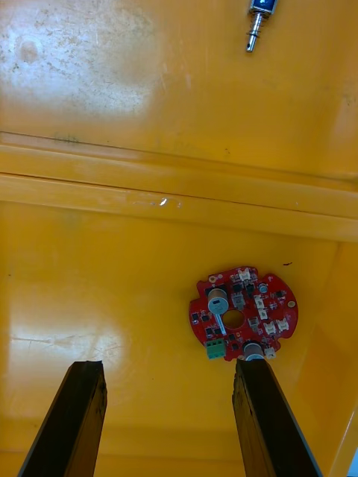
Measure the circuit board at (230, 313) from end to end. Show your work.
Real size ~ 9.2 cm
Endpoints: (189, 316), (298, 310)
Size in the image = sqrt((298 - 189)**2 + (316 - 310)**2) = 109 px
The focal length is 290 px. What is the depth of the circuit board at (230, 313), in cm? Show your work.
Distance from the camera = focal length * real size / size in the image = 290 * 9.2 / 109 = 24.5 cm
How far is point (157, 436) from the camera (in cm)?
29.6
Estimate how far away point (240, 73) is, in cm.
20.7
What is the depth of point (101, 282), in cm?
24.6
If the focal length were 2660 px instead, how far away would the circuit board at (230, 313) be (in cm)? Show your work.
Distance from the camera = focal length * real size / size in the image = 2660 * 9.2 / 109 = 224.5 cm
